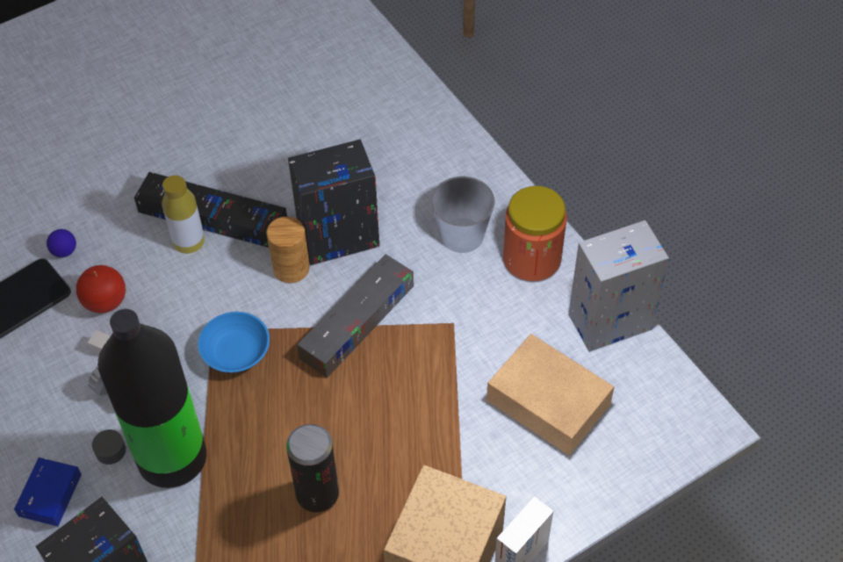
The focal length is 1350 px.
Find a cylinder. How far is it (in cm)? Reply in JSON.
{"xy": [288, 249], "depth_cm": 177.5}
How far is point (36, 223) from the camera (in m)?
1.90
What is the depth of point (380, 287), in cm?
178.6
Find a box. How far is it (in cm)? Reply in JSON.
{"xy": [335, 200], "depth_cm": 175.9}
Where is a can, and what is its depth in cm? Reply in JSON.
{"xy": [313, 467], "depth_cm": 154.1}
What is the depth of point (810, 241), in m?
2.97
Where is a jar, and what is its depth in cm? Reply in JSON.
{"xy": [534, 233], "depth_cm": 174.7}
